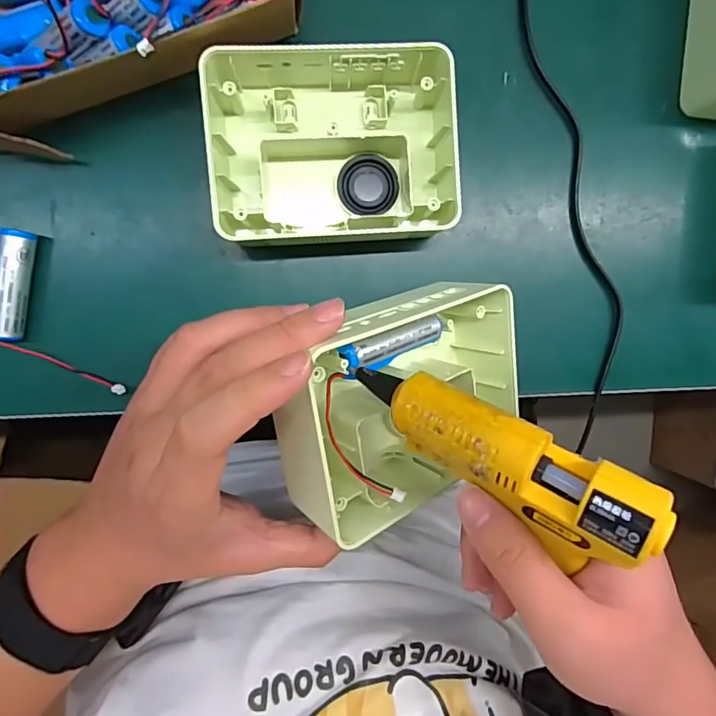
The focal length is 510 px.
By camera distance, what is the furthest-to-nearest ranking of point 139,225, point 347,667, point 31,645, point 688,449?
point 688,449
point 139,225
point 347,667
point 31,645

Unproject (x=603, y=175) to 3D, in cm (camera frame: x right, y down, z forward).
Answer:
(16.9, -12.6, 33.8)

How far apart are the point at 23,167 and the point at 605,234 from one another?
382mm

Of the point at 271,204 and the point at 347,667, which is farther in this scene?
the point at 271,204

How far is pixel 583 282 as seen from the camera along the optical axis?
13.77 inches

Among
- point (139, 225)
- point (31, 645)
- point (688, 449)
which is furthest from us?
point (688, 449)

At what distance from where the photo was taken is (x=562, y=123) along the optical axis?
13.09 inches

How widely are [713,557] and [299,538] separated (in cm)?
105.4

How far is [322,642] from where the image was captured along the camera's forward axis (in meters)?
0.307

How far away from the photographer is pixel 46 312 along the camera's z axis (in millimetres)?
339

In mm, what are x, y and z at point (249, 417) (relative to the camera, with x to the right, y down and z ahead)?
(-40, 22, 196)

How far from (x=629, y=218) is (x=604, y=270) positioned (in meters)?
0.042

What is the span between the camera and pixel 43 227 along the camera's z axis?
32.6cm

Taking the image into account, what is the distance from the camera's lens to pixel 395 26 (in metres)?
0.328

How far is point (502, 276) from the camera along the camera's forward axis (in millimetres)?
347

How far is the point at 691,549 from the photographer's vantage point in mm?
1019

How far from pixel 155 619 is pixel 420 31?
0.424 m

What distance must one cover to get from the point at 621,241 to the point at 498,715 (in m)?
0.310

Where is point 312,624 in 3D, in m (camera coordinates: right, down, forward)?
(-0.026, 0.159, 0.313)

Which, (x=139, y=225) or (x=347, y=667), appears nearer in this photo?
(x=347, y=667)

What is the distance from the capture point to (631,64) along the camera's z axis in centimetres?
33.2

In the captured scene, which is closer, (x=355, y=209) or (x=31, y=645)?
(x=31, y=645)

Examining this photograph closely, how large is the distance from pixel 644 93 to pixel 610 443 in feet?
2.738
